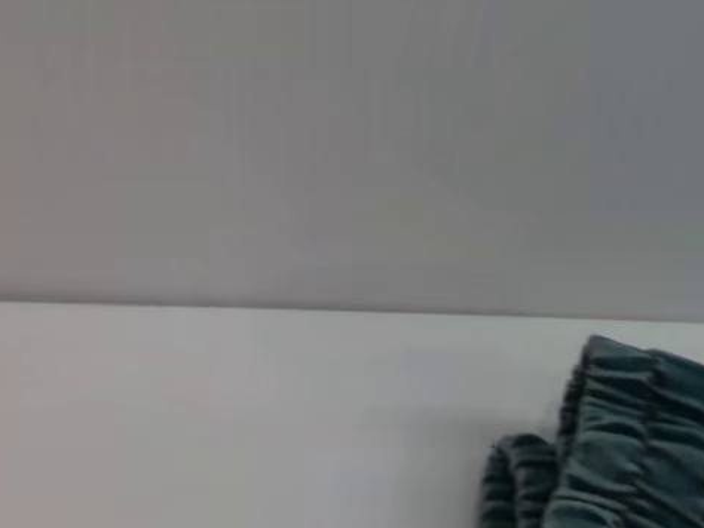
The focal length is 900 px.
(1) How far away does the spot at [541, 58] sit from the point where this was shot? I need it in inches. Digits only.
Solution: 11.3
(2) Give me the range from the camera to the spot at [470, 116]. I need it in inches. Digits only.
Solution: 11.9
(3) ok so the spot at [291, 273] and the spot at [126, 448], which one is further away from the camera in this shot
Solution: spot at [291, 273]
(4) So how far away from us is the spot at [46, 63] in this picture? I need it in inches. Digits only.
Solution: 11.4
(5) Tell me the distance from the camera to the spot at [174, 138]. I need it in inches. Digits only.
Solution: 12.1
